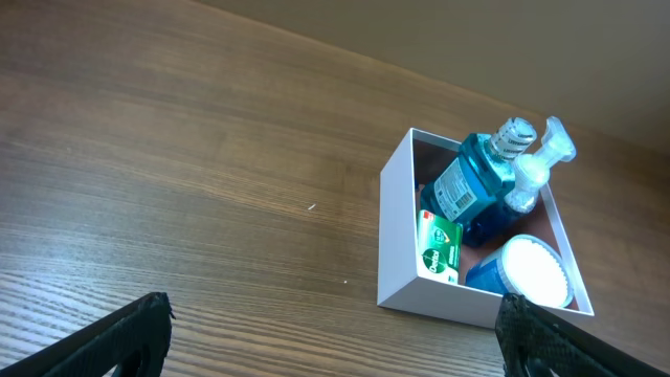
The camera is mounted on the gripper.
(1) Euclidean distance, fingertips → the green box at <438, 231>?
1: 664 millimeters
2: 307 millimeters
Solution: 2
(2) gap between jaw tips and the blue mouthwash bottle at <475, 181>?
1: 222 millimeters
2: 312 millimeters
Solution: 2
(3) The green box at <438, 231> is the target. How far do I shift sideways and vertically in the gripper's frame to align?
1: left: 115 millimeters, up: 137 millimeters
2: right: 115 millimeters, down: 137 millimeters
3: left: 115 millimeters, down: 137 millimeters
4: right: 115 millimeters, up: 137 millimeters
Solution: 2
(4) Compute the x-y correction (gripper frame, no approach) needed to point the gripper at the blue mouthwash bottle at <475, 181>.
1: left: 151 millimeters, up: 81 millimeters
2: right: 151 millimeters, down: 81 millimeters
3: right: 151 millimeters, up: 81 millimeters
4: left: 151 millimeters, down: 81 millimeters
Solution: 2
